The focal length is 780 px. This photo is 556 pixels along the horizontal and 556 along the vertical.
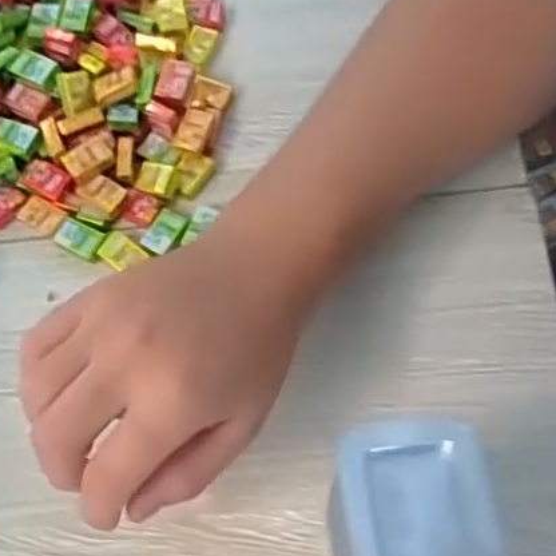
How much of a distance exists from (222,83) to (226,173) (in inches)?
2.31

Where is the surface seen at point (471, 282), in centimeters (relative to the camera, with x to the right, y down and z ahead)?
(9.9, 0.3, 40.7)

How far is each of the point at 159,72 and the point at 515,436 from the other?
0.28 m

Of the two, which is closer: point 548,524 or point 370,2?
point 548,524

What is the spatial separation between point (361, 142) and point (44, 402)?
0.19 metres

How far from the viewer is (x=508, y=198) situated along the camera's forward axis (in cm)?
42.5

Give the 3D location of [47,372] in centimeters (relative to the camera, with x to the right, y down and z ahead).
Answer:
(-9.1, 3.7, 30.2)

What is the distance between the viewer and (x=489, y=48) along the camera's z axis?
39.9 centimetres

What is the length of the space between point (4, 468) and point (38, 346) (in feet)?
0.35

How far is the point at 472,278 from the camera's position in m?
0.41

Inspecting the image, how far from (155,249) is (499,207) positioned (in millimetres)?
184

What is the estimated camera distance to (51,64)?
0.45 metres

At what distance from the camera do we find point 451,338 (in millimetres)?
395

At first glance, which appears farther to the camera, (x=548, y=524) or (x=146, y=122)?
(x=146, y=122)

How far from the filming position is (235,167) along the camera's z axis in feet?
1.47

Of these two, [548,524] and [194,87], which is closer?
[548,524]

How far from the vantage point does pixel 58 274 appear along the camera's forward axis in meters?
0.43

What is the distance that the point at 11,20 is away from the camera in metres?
0.46

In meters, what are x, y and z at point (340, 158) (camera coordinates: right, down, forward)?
(0.029, -0.055, 0.375)

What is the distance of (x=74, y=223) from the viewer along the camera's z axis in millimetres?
430

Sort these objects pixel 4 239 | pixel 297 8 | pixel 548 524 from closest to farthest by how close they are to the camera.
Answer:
1. pixel 548 524
2. pixel 4 239
3. pixel 297 8

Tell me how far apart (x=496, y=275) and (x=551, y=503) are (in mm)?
116

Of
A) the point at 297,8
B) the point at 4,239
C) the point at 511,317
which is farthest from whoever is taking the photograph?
the point at 297,8
